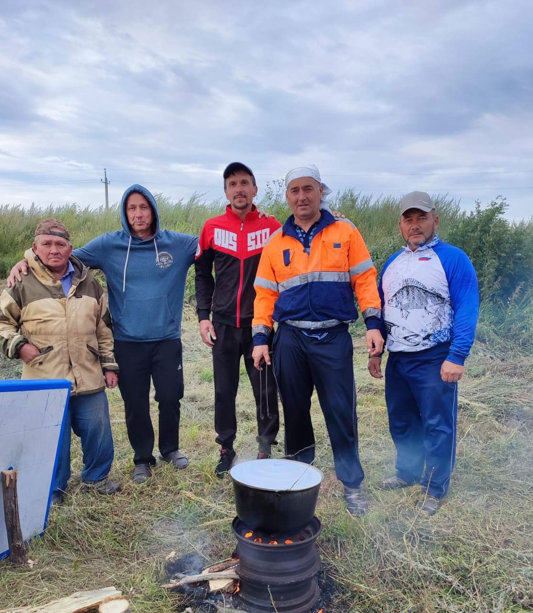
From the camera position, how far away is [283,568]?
7.59ft

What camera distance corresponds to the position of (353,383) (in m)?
3.10

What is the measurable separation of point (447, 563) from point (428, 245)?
6.06 ft

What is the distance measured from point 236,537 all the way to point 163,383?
1458 millimetres

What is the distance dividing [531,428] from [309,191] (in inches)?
129

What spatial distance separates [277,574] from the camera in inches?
91.4

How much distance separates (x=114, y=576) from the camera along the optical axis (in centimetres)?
265

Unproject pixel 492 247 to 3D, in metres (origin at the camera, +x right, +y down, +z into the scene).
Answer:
(3.38, -0.88, 7.33)

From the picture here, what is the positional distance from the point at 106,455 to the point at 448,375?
2420 mm

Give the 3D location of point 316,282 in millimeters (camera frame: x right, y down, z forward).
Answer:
(310, -148, 3006)

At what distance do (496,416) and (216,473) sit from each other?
9.42 ft

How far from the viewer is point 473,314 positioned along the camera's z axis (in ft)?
9.62

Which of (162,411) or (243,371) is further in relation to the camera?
(243,371)

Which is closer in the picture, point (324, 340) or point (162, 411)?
point (324, 340)

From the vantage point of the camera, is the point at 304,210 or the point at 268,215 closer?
the point at 304,210

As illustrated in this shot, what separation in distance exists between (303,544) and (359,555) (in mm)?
602

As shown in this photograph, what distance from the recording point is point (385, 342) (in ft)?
11.0

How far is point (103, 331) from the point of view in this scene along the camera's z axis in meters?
3.51

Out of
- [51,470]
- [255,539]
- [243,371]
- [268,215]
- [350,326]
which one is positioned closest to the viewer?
[255,539]

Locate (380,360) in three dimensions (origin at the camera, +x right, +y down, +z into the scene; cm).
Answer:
(75, 35, 322)

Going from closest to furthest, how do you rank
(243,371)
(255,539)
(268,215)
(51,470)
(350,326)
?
(255,539) → (51,470) → (268,215) → (243,371) → (350,326)

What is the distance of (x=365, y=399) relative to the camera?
544 centimetres

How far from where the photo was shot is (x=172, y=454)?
396 centimetres
